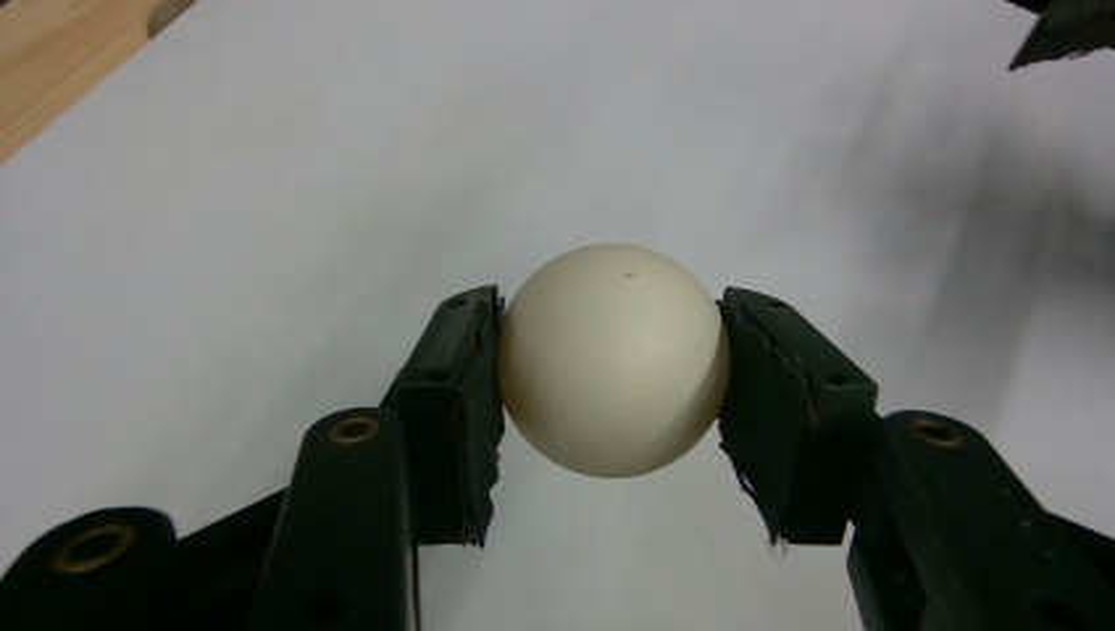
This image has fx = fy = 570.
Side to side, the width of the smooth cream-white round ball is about 4 centimetres.
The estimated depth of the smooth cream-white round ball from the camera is 8 centimetres.
